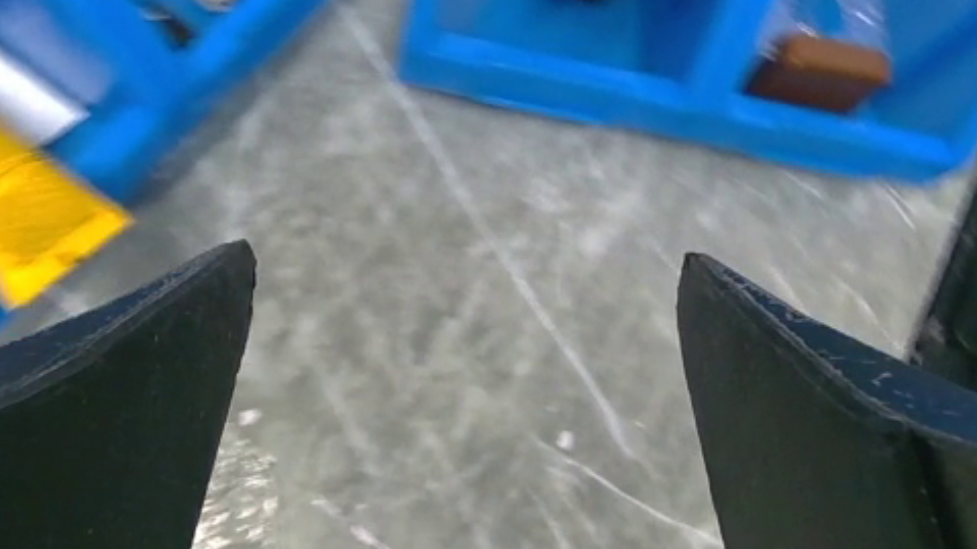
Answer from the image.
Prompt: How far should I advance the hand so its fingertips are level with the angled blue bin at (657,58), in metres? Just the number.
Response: 0.251

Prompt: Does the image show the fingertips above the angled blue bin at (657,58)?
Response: no

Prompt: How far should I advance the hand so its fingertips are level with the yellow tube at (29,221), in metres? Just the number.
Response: 0.085

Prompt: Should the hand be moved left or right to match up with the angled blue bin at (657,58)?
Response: right

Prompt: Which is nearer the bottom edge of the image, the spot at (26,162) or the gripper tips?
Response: the gripper tips

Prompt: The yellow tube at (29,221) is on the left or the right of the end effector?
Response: left

